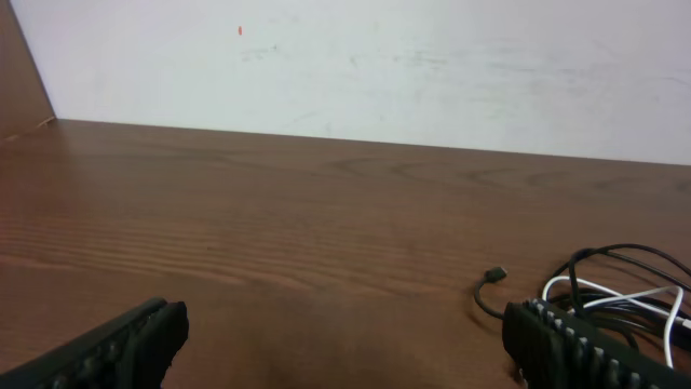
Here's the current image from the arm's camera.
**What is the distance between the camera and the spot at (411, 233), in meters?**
Somewhere near 0.400 m.

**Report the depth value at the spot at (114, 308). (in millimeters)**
The camera is 290 mm from the spot at (114, 308).

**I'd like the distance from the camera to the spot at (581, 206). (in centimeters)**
Roughly 47.4 cm from the viewpoint.

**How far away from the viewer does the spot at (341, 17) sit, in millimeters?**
521 mm.

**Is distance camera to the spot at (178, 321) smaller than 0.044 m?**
nope

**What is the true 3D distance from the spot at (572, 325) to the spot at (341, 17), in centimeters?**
Straight line: 53.6 cm.

